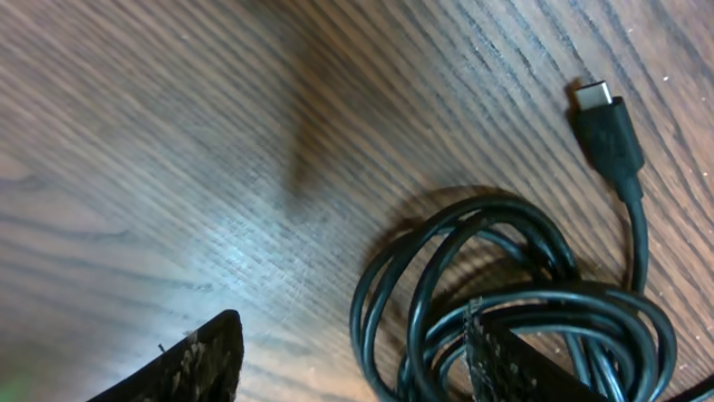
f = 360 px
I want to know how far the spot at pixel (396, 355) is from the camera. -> 14.8 centimetres or so.
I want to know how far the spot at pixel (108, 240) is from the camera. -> 12.4 centimetres or so.
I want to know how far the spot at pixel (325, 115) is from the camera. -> 10.7 centimetres or so.
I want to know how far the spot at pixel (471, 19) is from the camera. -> 9.7 centimetres or so.
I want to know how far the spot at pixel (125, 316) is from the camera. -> 13.8 centimetres or so.
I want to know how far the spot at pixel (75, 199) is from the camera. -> 11.8 centimetres or so.
